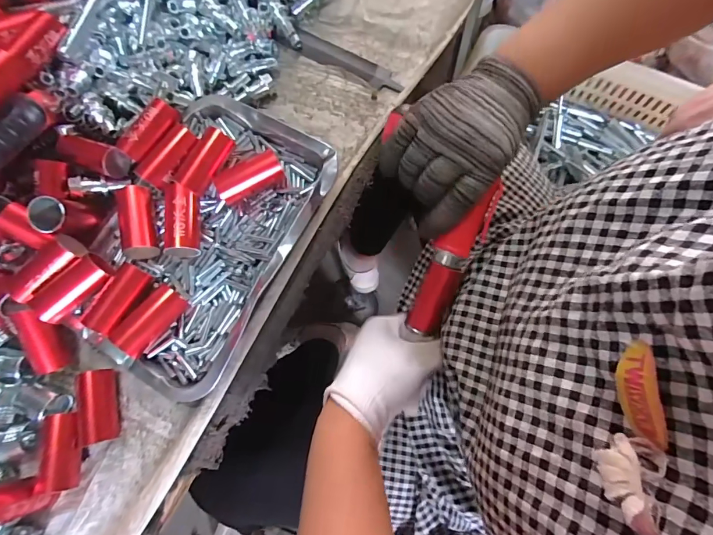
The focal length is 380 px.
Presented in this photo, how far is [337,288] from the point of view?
0.970 meters

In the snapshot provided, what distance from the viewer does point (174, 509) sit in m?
0.326

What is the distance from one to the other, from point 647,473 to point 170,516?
348 mm

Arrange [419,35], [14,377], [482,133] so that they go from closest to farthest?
[482,133]
[14,377]
[419,35]

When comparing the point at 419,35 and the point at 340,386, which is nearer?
the point at 340,386

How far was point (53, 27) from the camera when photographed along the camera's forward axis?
1.190 feet

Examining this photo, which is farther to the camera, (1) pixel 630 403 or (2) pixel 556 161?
(2) pixel 556 161

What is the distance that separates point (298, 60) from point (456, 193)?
0.842 ft

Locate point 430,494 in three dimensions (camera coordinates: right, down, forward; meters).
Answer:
(0.081, 0.247, 0.417)

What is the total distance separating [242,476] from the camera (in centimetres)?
46.5

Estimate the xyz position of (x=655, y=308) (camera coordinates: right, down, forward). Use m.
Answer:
(0.120, 0.016, 0.154)

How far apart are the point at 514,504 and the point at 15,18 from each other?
57.6cm

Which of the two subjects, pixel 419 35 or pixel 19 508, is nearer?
pixel 19 508

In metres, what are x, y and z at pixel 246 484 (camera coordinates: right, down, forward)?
(-0.133, 0.263, 0.463)

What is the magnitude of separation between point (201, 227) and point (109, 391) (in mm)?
167

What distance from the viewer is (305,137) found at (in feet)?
1.160

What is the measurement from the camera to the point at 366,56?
41.3 centimetres

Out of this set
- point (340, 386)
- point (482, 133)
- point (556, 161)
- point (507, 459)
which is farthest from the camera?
point (556, 161)

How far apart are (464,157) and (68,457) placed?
40.0 cm

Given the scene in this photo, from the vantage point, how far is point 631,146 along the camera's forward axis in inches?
31.93

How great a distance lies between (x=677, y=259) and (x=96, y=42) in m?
0.514

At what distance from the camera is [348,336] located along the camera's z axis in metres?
0.859

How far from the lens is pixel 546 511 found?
17.9cm
